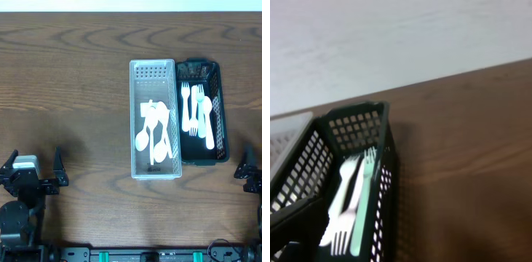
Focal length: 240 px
**What lateral offset do the fingertips have to make up to be aligned with the black basket at 359,127? Reply in plain English.**
4.8 in left to line up with the black basket at 359,127.

**What lateral offset do the fingertips have to make up to be aligned with the forks at 351,196? Reply in plain English.**
4.3 in left to line up with the forks at 351,196.

**would 4 in of forward travel leave the gripper short of the forks at 351,196**
Yes.

